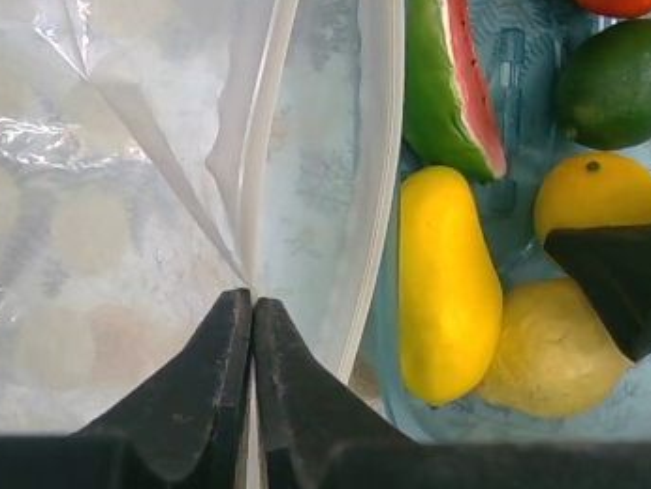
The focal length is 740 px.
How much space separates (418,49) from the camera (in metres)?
0.348

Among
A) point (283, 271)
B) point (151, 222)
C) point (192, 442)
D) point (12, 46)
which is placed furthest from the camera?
point (283, 271)

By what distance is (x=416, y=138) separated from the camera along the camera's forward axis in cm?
37.7

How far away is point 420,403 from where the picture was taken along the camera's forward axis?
0.393m

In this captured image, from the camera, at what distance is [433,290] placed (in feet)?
1.182

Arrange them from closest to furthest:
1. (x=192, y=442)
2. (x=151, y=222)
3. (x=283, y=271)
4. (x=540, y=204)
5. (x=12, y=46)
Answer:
(x=192, y=442)
(x=12, y=46)
(x=151, y=222)
(x=283, y=271)
(x=540, y=204)

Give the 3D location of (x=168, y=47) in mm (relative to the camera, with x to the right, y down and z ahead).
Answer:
(-72, -90, 332)

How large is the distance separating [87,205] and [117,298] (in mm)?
45

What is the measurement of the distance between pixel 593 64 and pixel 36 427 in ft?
1.118

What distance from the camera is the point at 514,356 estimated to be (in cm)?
40.9

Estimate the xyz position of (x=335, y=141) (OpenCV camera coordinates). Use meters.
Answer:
(0.005, -0.053, 0.383)

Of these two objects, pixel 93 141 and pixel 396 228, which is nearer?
pixel 93 141

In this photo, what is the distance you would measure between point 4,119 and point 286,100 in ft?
0.444

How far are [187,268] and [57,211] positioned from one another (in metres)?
0.067

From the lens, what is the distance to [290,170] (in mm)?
373

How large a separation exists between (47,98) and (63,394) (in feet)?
0.438

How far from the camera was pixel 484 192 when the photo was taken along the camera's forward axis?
0.436 metres

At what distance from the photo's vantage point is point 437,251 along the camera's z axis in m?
0.360

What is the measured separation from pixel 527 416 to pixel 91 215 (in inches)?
11.54

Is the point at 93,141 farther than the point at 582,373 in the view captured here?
No

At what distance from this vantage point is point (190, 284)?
0.354m

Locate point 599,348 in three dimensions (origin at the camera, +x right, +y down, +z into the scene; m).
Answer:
(0.143, 0.055, 0.402)

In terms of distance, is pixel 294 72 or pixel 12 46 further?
pixel 294 72
